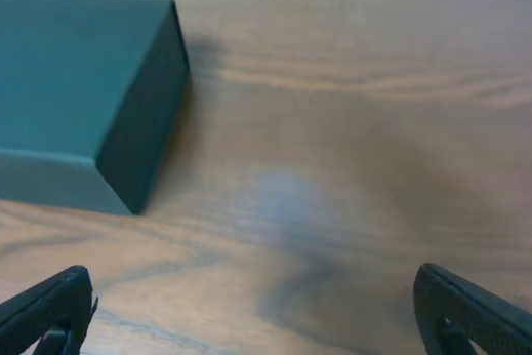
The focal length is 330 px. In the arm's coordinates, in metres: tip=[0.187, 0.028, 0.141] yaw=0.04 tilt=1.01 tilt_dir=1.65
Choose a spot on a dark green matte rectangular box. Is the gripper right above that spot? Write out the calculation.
Dark green matte rectangular box: pixel (56, 71)
Where the gripper would land: (259, 345)
Error right in the image: about -0.145 m
Error up in the image: about 0.169 m
Image right, in the arm's axes = (cos(yaw), sin(yaw)) = (cos(0.04), sin(0.04)) = (0.999, 0.040)
Image up, in the arm's axes = (-sin(yaw), cos(yaw)) = (-0.040, 0.999)
Move = error right * image right + error up * image up = -0.145 * (0.999, 0.040) + 0.169 * (-0.040, 0.999) = (-0.152, 0.163) m
New position = tip + move = (0.187, 0.028) + (-0.152, 0.163) = (0.035, 0.191) m
Distance to move = sqrt((-0.152)^2 + 0.163^2) = 0.223 m
Lined up (within 0.02 m)? 0.223 >= 0.02, so no
